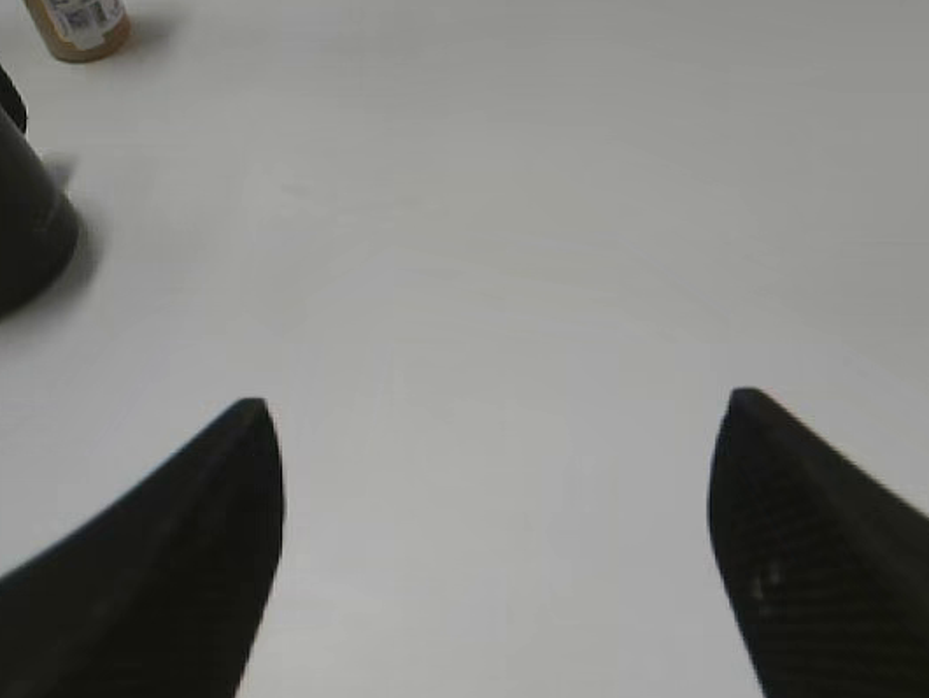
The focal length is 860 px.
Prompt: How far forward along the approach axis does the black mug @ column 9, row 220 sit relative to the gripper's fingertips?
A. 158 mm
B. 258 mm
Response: B

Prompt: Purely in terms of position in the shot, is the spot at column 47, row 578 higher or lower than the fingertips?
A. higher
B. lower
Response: B

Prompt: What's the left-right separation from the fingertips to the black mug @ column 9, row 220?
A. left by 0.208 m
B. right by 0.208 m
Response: A

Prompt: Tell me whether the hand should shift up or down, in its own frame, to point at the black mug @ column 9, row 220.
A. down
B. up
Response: A

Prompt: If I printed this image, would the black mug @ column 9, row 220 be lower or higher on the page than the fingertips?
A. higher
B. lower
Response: A

